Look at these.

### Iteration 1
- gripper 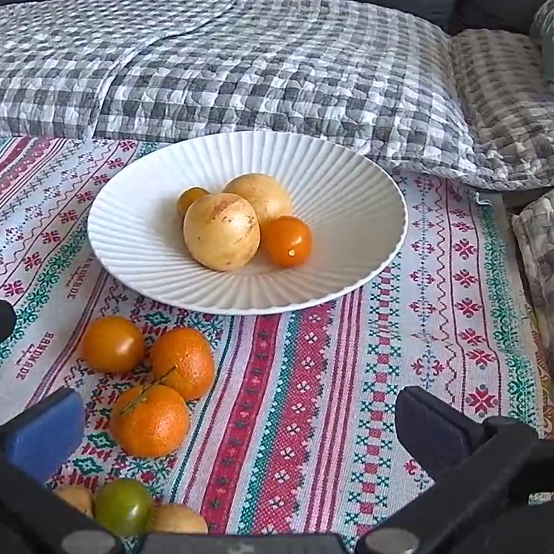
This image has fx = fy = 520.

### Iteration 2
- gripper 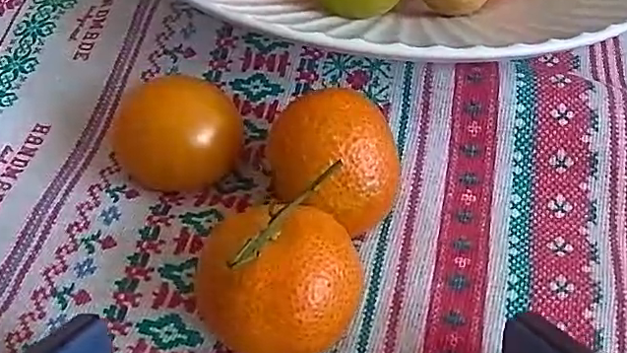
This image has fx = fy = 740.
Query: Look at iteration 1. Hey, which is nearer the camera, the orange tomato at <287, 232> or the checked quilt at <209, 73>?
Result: the orange tomato
